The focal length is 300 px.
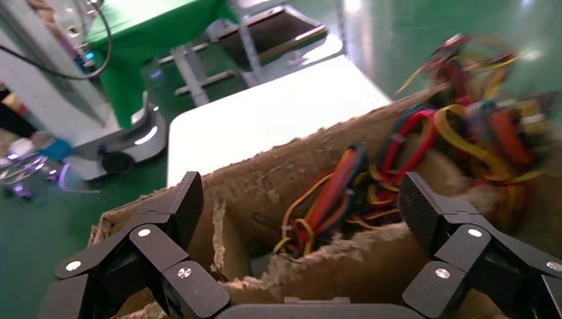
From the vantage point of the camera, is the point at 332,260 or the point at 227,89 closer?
the point at 332,260

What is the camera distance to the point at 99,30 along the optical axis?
3.960 ft

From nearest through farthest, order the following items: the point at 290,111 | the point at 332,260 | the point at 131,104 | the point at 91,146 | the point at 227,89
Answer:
the point at 332,260
the point at 290,111
the point at 131,104
the point at 91,146
the point at 227,89

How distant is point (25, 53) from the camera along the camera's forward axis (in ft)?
4.65

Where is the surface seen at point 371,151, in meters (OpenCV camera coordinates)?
(0.091, -0.008, 0.304)

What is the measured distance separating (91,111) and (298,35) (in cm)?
127.7

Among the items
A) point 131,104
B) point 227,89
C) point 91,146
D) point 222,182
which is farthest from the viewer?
point 227,89

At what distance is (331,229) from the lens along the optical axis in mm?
294

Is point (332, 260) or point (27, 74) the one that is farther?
point (27, 74)

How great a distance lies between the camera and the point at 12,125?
1695 mm

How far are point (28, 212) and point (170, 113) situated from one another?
44.52 inches

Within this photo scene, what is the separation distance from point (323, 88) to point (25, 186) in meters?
2.34

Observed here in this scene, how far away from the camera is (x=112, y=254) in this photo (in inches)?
3.67

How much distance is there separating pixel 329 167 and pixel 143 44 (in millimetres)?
1150

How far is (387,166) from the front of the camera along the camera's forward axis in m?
0.28

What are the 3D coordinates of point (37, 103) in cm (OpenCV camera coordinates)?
(-129.5, -29.6, 158.1)

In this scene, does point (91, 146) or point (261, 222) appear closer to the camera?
point (261, 222)

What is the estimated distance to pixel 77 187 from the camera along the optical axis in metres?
1.98

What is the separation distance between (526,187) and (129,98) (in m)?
1.43

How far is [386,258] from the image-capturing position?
25.0 cm

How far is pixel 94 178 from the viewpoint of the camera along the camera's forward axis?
1942 mm

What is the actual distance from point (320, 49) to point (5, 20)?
146.9cm

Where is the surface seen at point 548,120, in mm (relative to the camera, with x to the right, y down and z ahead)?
(199, -29, 221)
